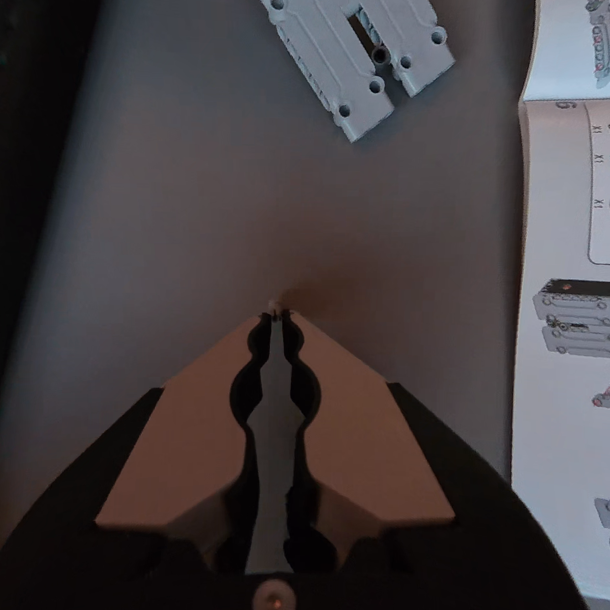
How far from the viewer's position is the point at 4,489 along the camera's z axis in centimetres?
14.3

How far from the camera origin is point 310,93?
0.616 ft

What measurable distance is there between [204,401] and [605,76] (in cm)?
19.6

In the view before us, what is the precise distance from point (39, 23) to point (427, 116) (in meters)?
0.192

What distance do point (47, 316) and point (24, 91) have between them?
0.107 meters

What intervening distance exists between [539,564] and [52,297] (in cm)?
20.0

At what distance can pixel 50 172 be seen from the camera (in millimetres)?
181

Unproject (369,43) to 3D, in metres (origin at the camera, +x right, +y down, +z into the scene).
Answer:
(0.026, -0.111, 0.179)

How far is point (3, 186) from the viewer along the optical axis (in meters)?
0.166

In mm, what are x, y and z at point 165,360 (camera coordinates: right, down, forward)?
(-63, 26, 155)

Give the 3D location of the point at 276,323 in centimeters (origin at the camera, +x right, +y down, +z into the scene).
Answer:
(-1.4, 1.0, 15.5)

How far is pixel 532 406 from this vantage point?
13.6 cm

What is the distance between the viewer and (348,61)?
16.9 cm

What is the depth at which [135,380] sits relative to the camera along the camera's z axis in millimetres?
154

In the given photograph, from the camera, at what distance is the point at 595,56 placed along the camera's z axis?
0.165 metres

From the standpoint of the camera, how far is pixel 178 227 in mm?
174
